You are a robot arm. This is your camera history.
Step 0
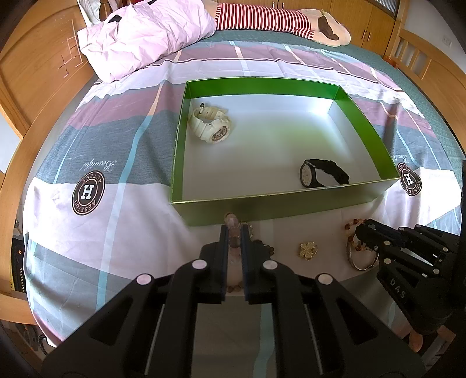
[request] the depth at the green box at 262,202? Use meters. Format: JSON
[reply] {"answer_m": 0.160}
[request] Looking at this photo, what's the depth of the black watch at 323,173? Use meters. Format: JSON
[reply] {"answer_m": 0.244}
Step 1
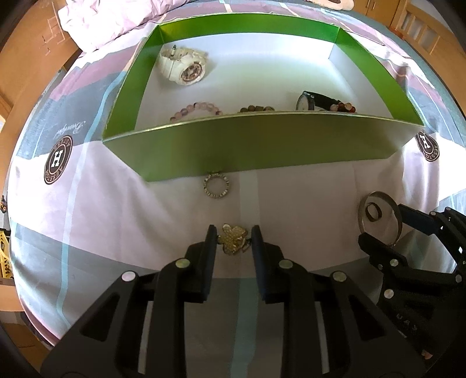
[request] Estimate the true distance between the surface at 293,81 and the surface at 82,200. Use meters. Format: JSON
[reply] {"answer_m": 0.298}
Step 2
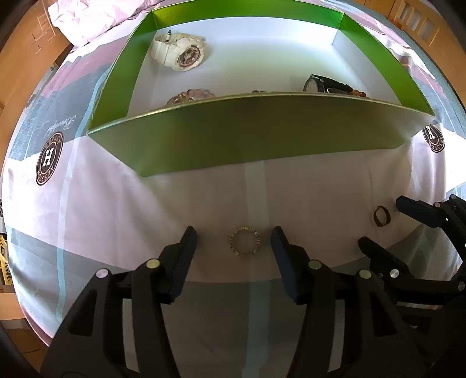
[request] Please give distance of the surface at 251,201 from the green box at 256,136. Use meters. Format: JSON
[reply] {"answer_m": 0.049}
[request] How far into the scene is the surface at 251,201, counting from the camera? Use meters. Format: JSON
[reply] {"answer_m": 0.131}
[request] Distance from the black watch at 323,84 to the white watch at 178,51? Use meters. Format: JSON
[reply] {"answer_m": 0.142}
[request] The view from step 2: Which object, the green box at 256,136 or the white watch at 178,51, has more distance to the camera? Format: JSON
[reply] {"answer": "white watch"}
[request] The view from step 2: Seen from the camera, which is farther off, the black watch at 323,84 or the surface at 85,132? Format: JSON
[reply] {"answer": "surface at 85,132"}
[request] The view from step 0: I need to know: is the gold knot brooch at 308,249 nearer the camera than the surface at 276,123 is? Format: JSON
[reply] {"answer": true}
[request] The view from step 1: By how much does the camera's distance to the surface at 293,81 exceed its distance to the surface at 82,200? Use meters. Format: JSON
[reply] {"answer_m": 0.048}
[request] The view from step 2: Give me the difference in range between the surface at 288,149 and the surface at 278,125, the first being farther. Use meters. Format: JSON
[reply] {"answer_m": 0.031}
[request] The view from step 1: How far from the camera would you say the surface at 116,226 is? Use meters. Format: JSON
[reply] {"answer_m": 0.141}
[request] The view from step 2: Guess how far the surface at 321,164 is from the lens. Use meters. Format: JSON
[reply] {"answer_m": 0.138}
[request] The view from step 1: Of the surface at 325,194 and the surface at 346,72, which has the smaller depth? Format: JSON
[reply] {"answer": "surface at 325,194"}
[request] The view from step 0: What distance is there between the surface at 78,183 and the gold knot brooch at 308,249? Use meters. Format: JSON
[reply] {"answer_m": 0.378}
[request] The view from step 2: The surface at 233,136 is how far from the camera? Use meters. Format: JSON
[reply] {"answer_m": 0.100}
